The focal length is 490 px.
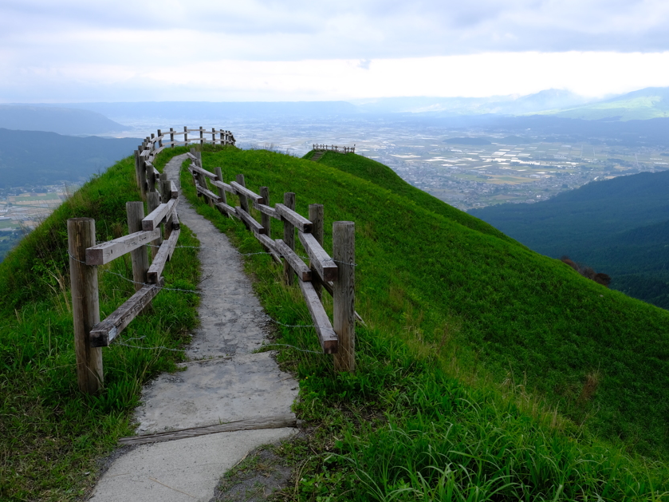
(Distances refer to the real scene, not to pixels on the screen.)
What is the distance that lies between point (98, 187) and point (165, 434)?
13.5m

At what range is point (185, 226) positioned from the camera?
45.3 ft

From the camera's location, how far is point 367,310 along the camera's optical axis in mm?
9152

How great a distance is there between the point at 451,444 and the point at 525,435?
90 centimetres

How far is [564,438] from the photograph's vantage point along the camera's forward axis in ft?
14.8

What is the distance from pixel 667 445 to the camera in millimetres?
13512

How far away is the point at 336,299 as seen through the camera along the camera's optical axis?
17.5 ft

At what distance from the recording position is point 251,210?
46.0 feet

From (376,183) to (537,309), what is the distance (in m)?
24.5

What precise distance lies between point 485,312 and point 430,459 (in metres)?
13.7

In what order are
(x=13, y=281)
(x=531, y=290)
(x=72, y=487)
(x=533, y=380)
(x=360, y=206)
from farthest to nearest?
(x=360, y=206) > (x=531, y=290) > (x=533, y=380) > (x=13, y=281) > (x=72, y=487)

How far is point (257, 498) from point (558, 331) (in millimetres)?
15431

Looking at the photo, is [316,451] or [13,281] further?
[13,281]

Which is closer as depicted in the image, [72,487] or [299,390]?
[72,487]

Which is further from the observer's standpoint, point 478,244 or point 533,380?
point 478,244

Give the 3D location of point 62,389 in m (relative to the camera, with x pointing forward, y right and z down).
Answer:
(5.12, -2.75, 1.40)

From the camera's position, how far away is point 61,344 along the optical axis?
19.6 ft

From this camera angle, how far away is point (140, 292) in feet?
20.3

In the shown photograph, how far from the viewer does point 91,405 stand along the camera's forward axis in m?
5.01

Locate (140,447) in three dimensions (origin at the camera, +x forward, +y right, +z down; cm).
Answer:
(455, -176, 178)

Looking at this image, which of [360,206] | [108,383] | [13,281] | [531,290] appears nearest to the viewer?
[108,383]

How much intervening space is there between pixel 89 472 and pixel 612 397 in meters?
15.1

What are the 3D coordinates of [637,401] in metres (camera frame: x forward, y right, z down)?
(14.68, 9.35, 4.62)
